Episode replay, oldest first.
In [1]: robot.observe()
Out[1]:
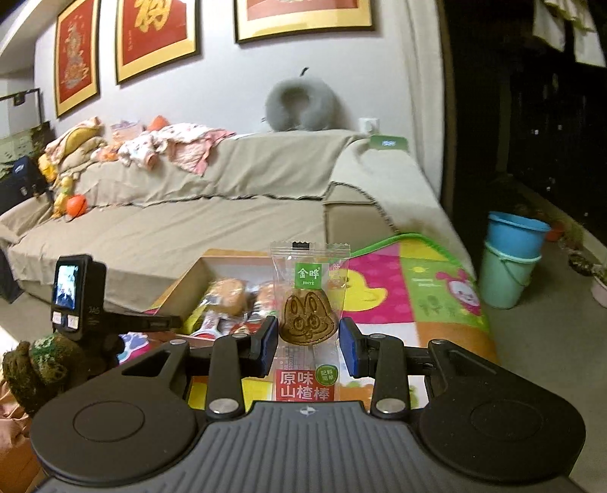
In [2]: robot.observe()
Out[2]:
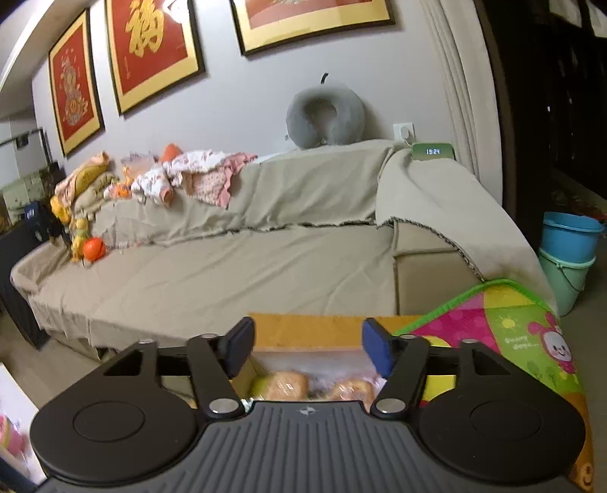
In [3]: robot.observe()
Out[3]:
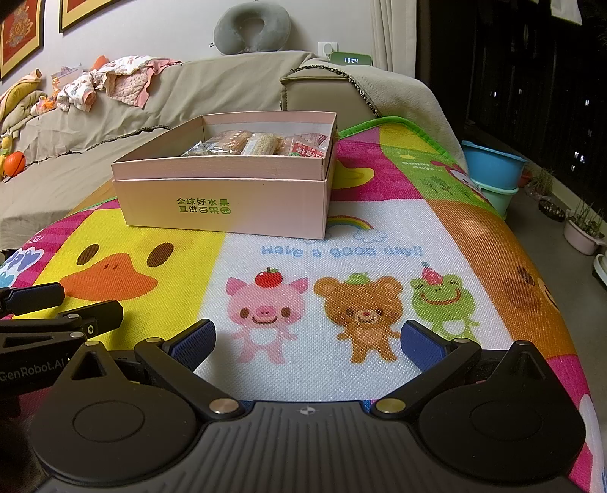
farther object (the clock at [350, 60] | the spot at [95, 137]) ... the spot at [95, 137]
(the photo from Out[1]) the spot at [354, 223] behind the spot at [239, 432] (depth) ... 20.1 in
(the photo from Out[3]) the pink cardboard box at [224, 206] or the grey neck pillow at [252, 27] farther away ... the grey neck pillow
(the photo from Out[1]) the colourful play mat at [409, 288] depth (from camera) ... 18.7 in
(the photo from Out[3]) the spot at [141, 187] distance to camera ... 8.3 in
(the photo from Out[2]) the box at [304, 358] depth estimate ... 13.7 in
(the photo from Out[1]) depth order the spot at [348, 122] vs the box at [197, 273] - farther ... the spot at [348, 122]
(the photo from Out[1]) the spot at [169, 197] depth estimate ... 51.1 in
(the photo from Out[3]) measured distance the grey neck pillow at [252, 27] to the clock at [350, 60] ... 18.1 in
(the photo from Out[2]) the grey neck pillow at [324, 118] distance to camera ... 41.2 in
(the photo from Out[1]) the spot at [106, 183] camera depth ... 54.0 in
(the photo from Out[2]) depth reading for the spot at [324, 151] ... 39.2 in
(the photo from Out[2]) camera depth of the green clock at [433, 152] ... 33.4 in
